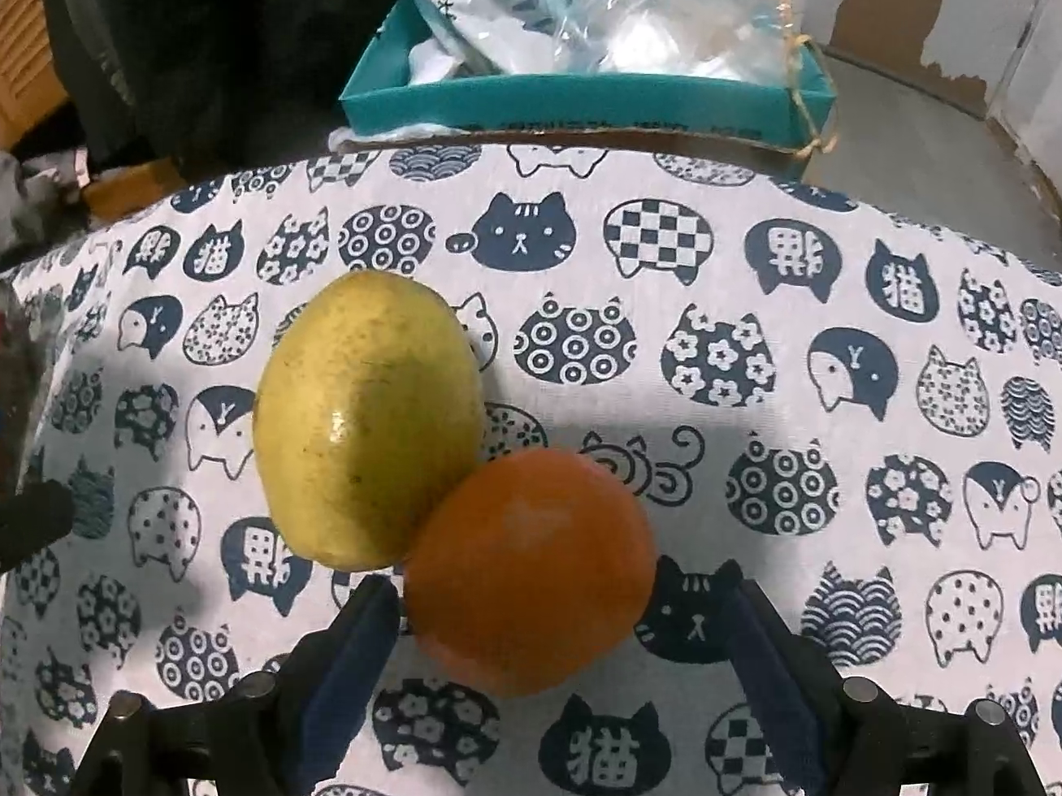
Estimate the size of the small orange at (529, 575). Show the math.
True span ≈ 4.9 cm
Edge pixels: (457, 487), (597, 656)
Span in pixels = √((597 − 457)² + (656 − 487)²) = 219 px
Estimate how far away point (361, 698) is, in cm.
8.6
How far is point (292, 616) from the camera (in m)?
0.147
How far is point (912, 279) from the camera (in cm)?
15.9
